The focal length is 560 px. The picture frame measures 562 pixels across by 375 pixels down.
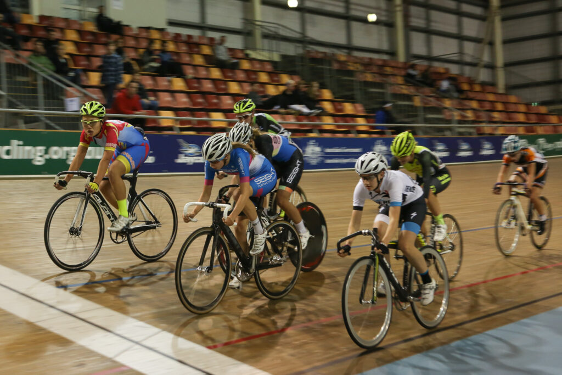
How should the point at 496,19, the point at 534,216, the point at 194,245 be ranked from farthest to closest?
1. the point at 496,19
2. the point at 534,216
3. the point at 194,245

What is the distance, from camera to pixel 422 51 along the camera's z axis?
25859mm

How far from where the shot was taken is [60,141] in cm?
874

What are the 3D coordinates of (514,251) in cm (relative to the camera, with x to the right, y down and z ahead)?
(275, 76, 657)

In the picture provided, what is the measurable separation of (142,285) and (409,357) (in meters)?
2.36

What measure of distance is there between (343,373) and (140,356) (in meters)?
1.19

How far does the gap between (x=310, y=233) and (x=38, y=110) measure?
544cm

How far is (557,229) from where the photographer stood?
312 inches

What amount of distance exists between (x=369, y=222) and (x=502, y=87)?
23.6 m

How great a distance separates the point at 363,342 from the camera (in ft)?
11.5

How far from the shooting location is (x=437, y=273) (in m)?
4.11

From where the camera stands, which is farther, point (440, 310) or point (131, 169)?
point (131, 169)

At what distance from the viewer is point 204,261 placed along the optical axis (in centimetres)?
397

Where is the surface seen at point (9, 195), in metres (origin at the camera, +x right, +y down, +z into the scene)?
(-3.79, 0.11, 7.79)

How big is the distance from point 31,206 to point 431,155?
518cm

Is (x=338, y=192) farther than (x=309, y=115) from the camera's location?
No

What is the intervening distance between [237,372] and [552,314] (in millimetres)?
2609

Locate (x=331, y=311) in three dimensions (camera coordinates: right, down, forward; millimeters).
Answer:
(389, 961, 4324)

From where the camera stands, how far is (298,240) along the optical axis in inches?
185

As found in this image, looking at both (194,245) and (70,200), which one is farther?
(70,200)

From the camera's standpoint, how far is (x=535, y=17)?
1124 inches

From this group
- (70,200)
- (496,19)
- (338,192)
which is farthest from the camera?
(496,19)

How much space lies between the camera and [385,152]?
1434cm
